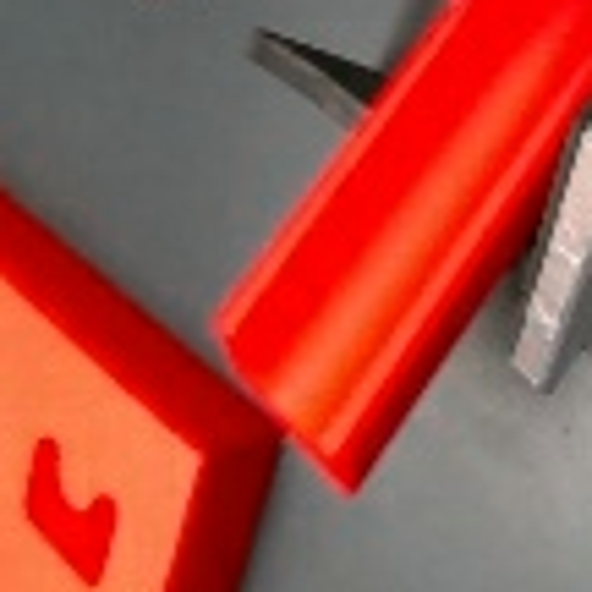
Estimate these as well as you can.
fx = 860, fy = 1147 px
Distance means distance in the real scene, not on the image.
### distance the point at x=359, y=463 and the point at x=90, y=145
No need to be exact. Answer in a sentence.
The real-world distance between the point at x=359, y=463 and the point at x=90, y=145 is approximately 9 in.

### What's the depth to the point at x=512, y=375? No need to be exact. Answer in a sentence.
The estimated depth of the point at x=512, y=375 from the camera is 11 in.

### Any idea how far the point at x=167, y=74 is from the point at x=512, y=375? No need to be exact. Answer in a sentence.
From the point at x=167, y=74 to the point at x=512, y=375 it is 6 in.

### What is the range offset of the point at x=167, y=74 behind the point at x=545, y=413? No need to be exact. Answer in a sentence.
The depth of the point at x=167, y=74 exceeds that of the point at x=545, y=413 by 3 in.

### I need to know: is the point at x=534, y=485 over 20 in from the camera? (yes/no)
No

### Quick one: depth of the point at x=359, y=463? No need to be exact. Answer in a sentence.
The range from the camera to the point at x=359, y=463 is 7 in.

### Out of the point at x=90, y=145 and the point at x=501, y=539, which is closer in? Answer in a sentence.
Of the two, the point at x=90, y=145 and the point at x=501, y=539, the one nearest the camera is the point at x=501, y=539.

